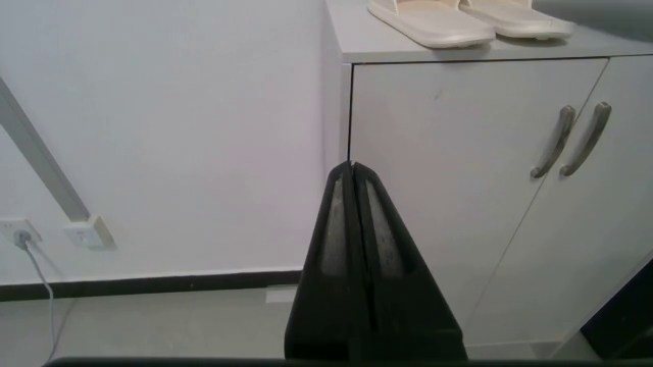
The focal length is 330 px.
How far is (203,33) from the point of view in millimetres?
479

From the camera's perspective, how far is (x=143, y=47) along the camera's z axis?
0.480m

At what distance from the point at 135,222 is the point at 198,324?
275mm

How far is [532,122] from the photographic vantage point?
334 mm

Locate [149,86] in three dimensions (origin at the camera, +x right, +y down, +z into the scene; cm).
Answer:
(-27.0, -15.2, 51.2)

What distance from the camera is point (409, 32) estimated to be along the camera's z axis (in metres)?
0.284

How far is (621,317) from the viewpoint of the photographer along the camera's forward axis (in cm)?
64.4

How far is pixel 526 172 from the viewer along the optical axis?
37.5 cm

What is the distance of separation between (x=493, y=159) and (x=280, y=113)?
1.105 ft

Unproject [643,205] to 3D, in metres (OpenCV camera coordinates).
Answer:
(0.420, 0.028, 0.432)

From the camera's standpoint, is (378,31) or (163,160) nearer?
(378,31)

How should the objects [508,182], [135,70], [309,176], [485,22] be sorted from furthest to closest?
[309,176] → [135,70] → [508,182] → [485,22]

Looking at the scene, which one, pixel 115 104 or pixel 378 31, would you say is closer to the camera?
pixel 378 31

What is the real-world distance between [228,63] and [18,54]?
288 millimetres

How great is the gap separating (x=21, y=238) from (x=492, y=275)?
0.874 m

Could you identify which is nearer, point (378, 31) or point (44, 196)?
point (378, 31)

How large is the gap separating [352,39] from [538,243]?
379mm

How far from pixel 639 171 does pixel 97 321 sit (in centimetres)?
101.6

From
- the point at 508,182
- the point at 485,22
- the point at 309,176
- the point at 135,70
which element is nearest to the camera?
the point at 485,22

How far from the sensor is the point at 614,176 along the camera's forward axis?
396 mm

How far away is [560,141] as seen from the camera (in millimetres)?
337

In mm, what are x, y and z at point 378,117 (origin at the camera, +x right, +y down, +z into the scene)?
(49, -61, 304)

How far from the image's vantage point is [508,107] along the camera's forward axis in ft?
1.047
